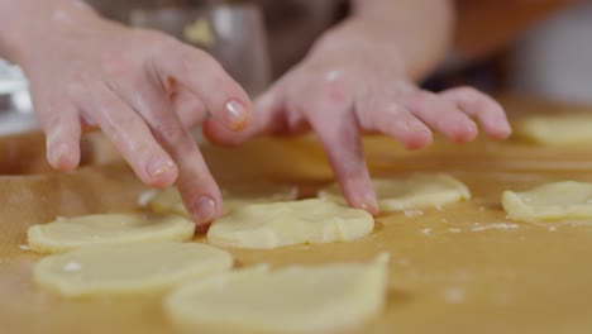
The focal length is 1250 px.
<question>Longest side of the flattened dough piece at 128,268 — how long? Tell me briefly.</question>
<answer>At its longest, the flattened dough piece at 128,268 measures roughly 9.0 centimetres.</answer>
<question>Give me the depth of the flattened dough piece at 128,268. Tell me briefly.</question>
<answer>Along the camera's viewing axis, the flattened dough piece at 128,268 is 56.4 centimetres out.</answer>
